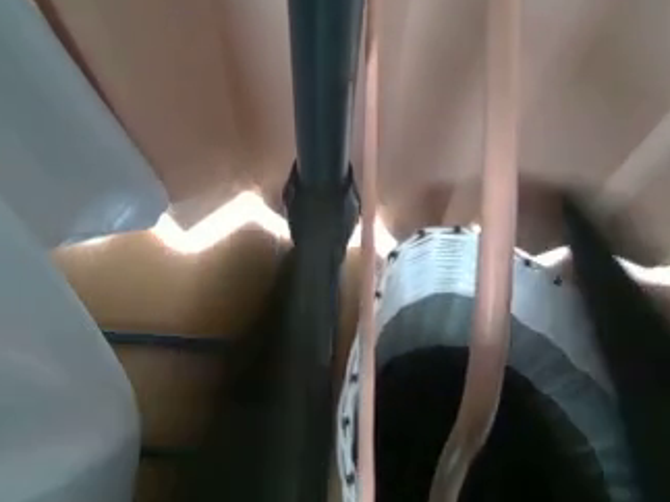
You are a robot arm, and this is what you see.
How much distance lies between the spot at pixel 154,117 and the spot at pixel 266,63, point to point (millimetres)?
142

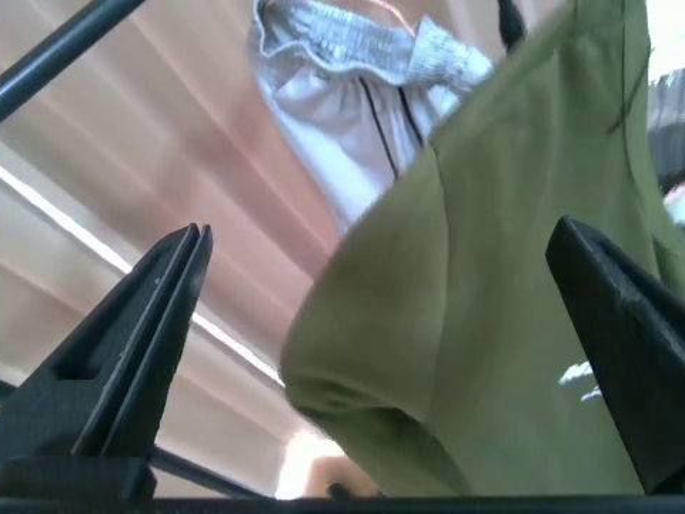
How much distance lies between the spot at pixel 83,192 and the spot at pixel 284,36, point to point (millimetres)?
371

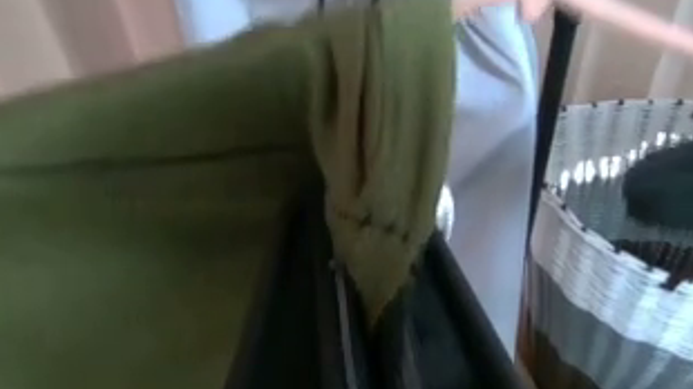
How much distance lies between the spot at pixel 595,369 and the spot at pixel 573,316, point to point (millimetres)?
93

